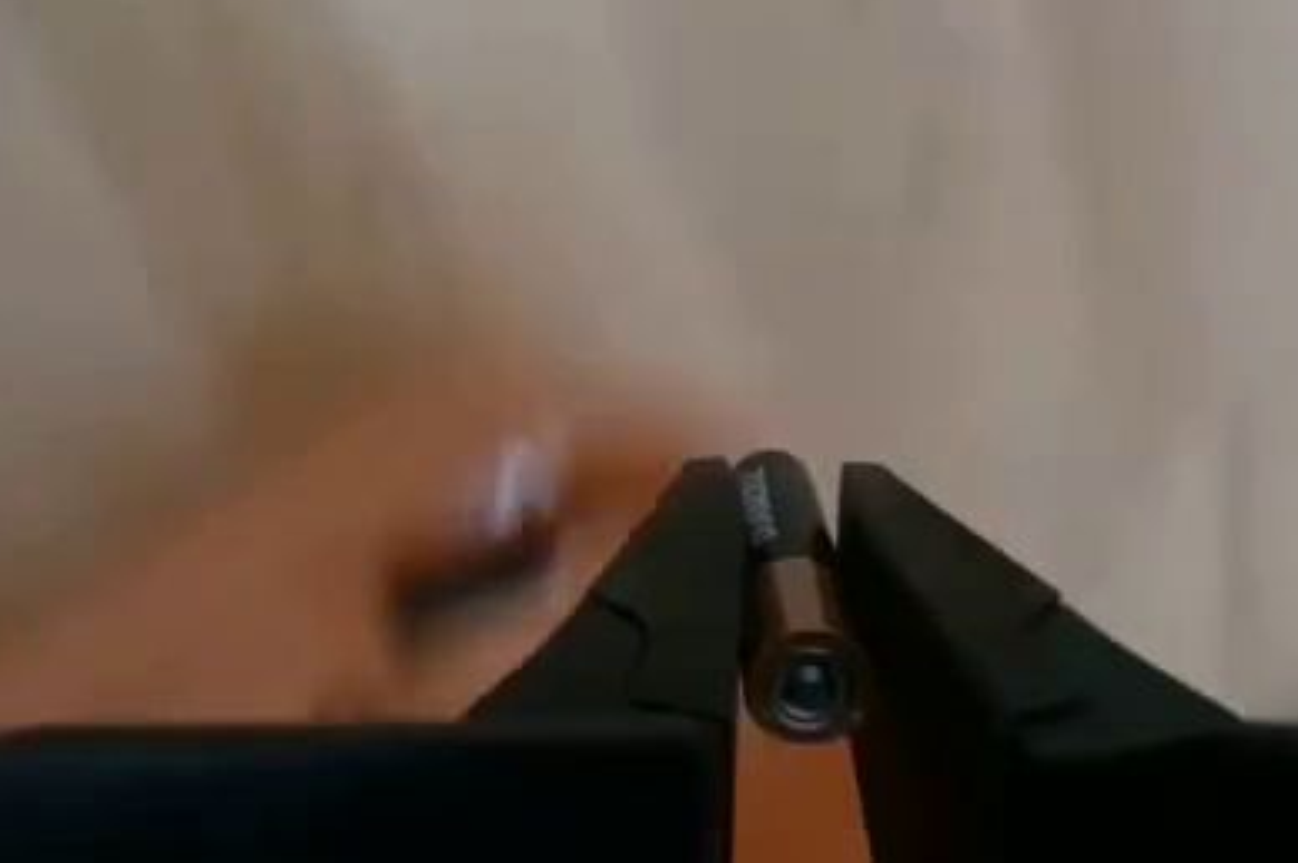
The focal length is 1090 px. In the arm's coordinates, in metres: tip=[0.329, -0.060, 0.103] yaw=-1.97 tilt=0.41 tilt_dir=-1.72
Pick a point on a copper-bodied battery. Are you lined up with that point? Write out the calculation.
Copper-bodied battery: at (804, 674)
Going straight down, the gripper lands at: (530, 278)
Gap right in the picture ~ -0.015 m, after correcting for the viewing angle (in raw pixels, the point is right of the landing spot)
Gap up in the picture ~ 0.001 m
Picture right, in the arm's axes = (cos(yaw), sin(yaw)) = (cos(-1.97), sin(-1.97)) = (-0.389, -0.921)
Picture up, in the arm's axes = (-sin(yaw), cos(yaw)) = (0.921, -0.389)
Move = gap right * picture right + gap up * picture up = -0.015 * (-0.389, -0.921) + 0.001 * (0.921, -0.389) = (0.007, 0.013) m
New position = tip + move = (0.329, -0.060) + (0.007, 0.013) = (0.336, -0.047) m
Distance to move = sqrt(0.007**2 + 0.013**2) = 0.015 m
Lined up (within 0.02 m)? 0.015 < 0.02, so yes
